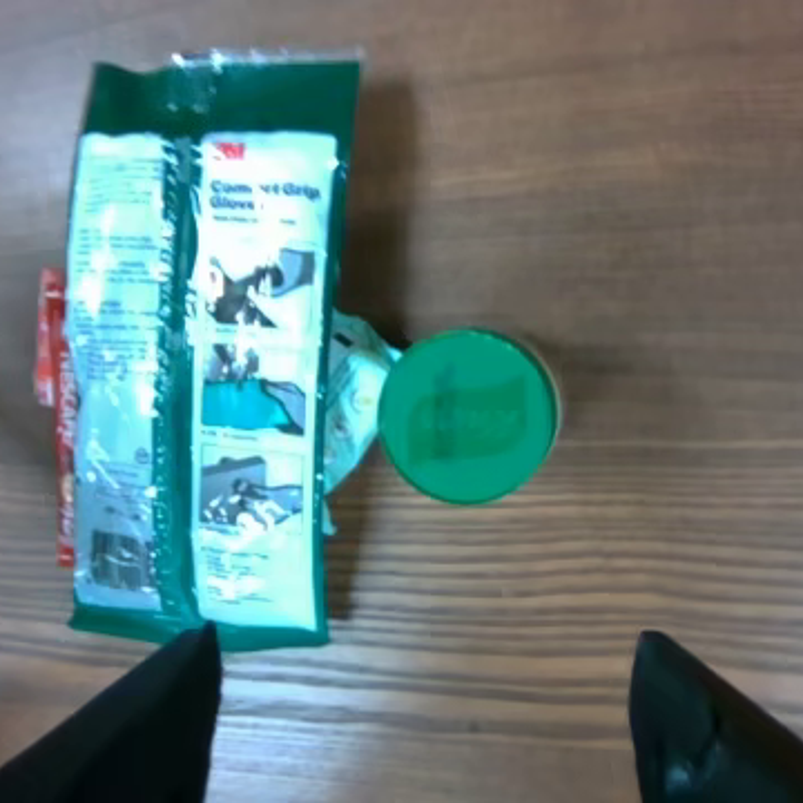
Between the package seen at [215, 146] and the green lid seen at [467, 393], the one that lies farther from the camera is the package.
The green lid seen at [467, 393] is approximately 7 cm in width.
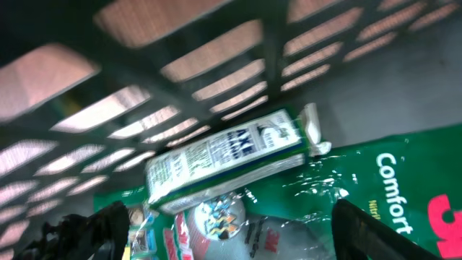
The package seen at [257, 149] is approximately 3 cm in width.
